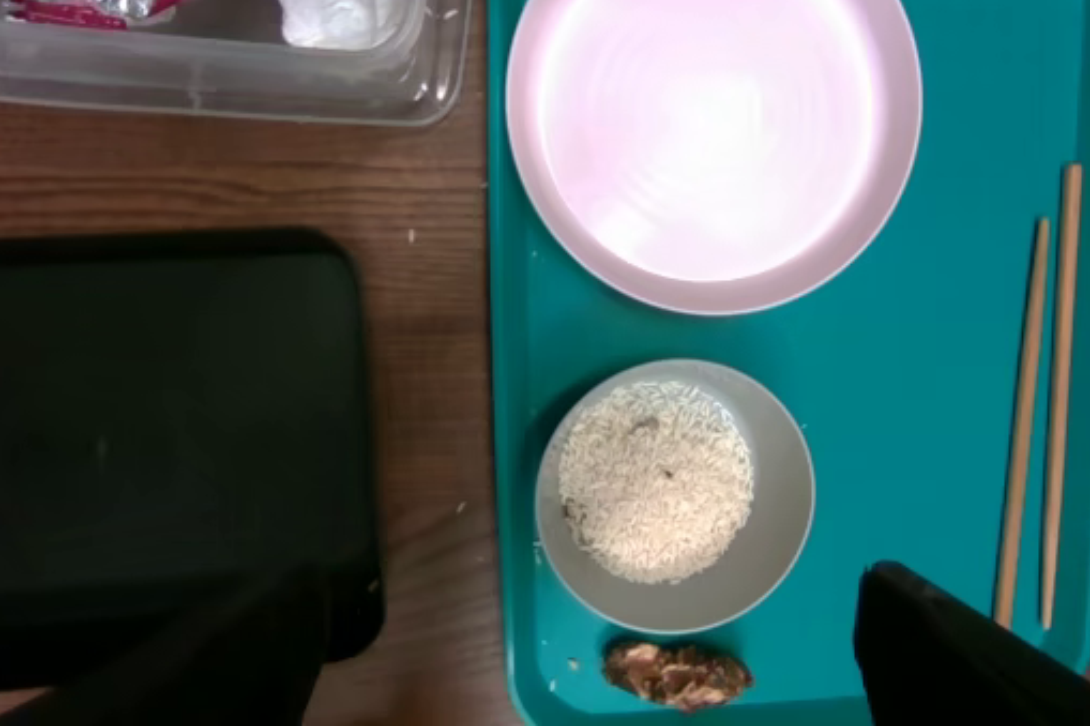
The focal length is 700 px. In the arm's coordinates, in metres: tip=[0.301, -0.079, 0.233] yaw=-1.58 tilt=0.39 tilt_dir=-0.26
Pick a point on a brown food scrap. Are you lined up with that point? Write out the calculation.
Brown food scrap: at (690, 679)
Where the gripper would land: (543, 373)
Offset right in the image ≈ 0.070 m
Offset up in the image ≈ -0.145 m
Image right, in the arm's axes = (cos(yaw), sin(yaw)) = (cos(-1.58), sin(-1.58)) = (-0.009, -1.000)
Image up, in the arm's axes = (-sin(yaw), cos(yaw)) = (1.000, -0.009)
Move = offset right × image right + offset up × image up = 0.070 × (-0.009, -1.000) + (-0.145) × (1.000, -0.009) = (-0.146, -0.069) m
Target = tip + move = (0.301, -0.079) + (-0.146, -0.069) = (0.155, -0.148) m
Length of the move = √((-0.146)² + (-0.069)²) = 0.161 m
Lined up (within 0.02 m)? 0.161 ≥ 0.02, so no
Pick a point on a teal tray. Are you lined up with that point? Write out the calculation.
Teal tray: at (881, 354)
Where the gripper would land: (543, 373)
Offset right in the image ≈ 0.167 m
Offset up in the image ≈ 0.010 m
Image right, in the arm's axes = (cos(yaw), sin(yaw)) = (cos(-1.58), sin(-1.58)) = (-0.009, -1.000)
Image up, in the arm's axes = (-sin(yaw), cos(yaw)) = (1.000, -0.009)
Move = offset right × image right + offset up × image up = 0.167 × (-0.009, -1.000) + 0.010 × (1.000, -0.009) = (0.008, -0.167) m
Target = tip + move = (0.301, -0.079) + (0.008, -0.167) = (0.309, -0.246) m
Length of the move = √(0.008² + (-0.167)²) = 0.167 m
Lined up (within 0.02 m)? 0.167 ≥ 0.02, so no
